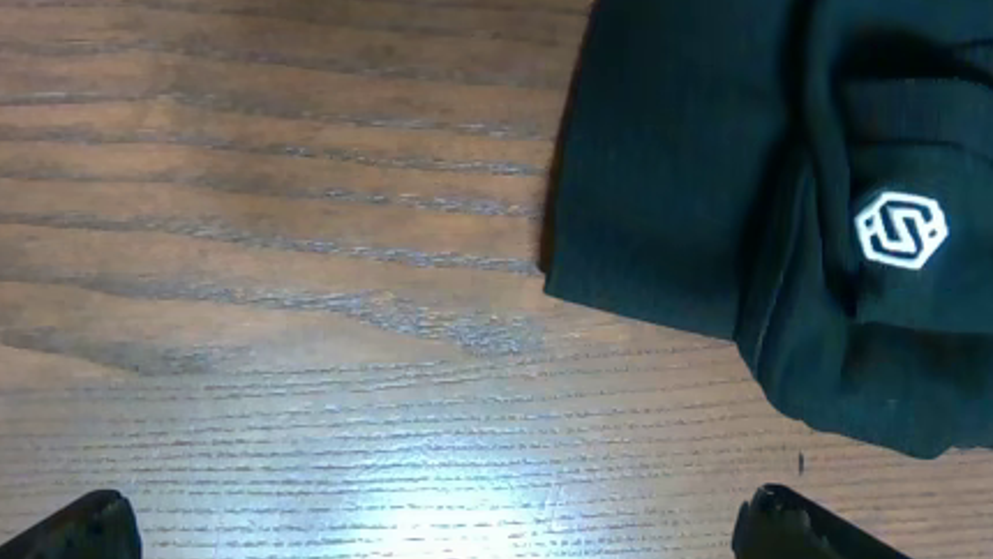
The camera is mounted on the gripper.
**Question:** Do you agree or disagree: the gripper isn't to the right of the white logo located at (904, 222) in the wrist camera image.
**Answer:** Agree

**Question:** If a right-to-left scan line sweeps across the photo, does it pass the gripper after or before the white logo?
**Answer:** After

